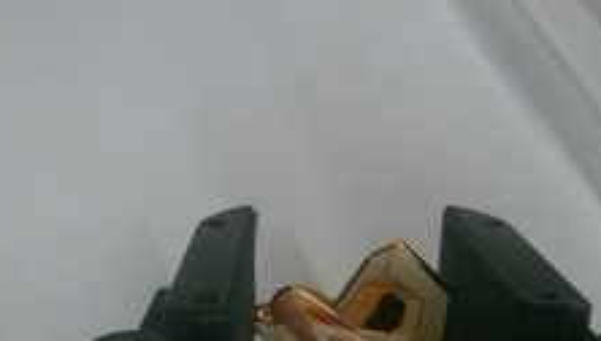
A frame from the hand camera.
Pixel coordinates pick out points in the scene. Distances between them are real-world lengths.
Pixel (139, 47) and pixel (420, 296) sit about 11 centimeters from each other.
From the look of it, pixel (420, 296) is 8 centimeters from the camera.
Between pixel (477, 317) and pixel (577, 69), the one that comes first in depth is pixel (477, 317).
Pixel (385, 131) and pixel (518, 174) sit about 4 centimeters from each other.
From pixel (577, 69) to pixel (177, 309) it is 15 centimeters.
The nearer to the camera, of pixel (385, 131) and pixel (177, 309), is pixel (177, 309).
